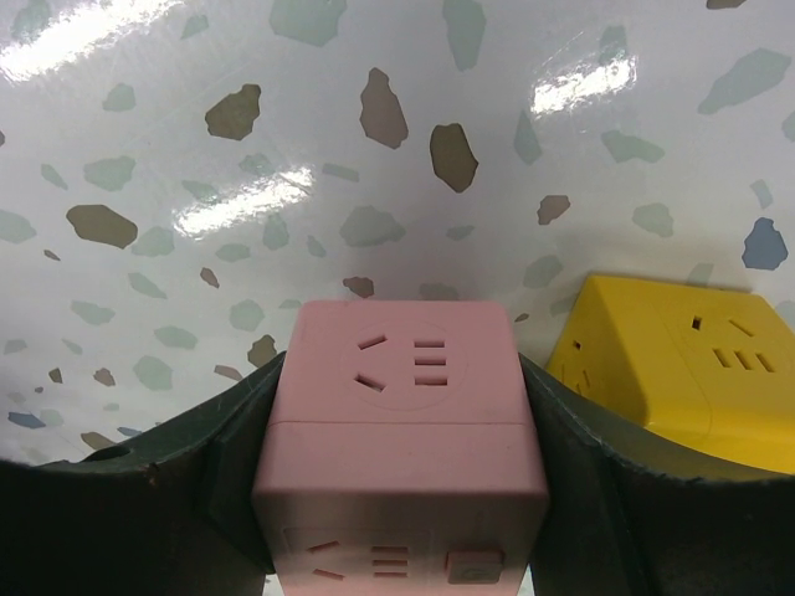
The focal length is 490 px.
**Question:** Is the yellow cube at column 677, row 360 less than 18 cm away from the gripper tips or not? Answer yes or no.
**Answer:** Yes.

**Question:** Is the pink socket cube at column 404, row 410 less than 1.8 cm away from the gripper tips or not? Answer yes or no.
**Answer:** No.

